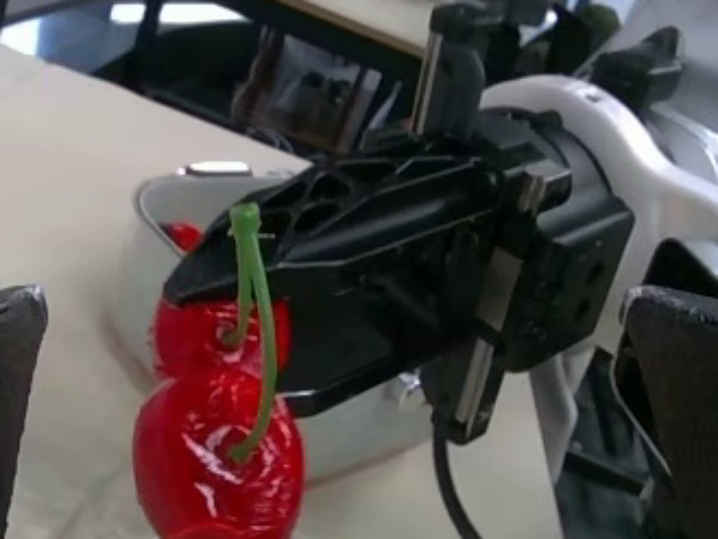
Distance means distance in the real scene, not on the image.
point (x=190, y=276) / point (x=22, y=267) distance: 11.9 inches
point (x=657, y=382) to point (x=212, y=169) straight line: 13.9 inches
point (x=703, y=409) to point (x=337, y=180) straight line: 4.0 inches
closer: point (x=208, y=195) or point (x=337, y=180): point (x=337, y=180)
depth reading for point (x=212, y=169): 16.9 inches
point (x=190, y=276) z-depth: 5.8 inches
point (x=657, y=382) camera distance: 3.9 inches
